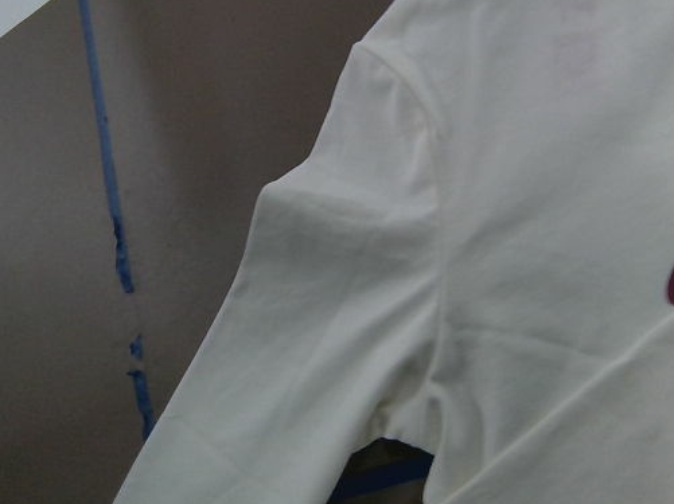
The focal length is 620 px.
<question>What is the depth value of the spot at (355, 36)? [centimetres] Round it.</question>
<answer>roughly 35 cm</answer>
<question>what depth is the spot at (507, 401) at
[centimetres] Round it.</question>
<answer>roughly 28 cm</answer>
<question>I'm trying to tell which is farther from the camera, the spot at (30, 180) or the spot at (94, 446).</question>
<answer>the spot at (30, 180)</answer>
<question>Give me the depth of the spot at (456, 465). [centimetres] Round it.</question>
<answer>roughly 28 cm</answer>
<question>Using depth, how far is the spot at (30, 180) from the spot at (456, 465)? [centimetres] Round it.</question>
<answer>roughly 37 cm</answer>
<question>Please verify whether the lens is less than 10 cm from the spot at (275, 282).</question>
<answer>no</answer>
